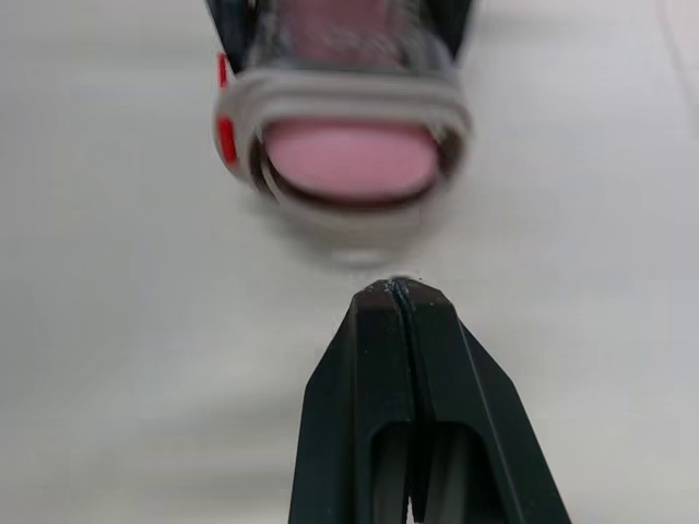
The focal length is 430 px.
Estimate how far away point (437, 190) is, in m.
0.138
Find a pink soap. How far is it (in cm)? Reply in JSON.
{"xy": [350, 159], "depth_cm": 11.7}
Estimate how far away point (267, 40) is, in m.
0.118
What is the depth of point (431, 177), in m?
0.129
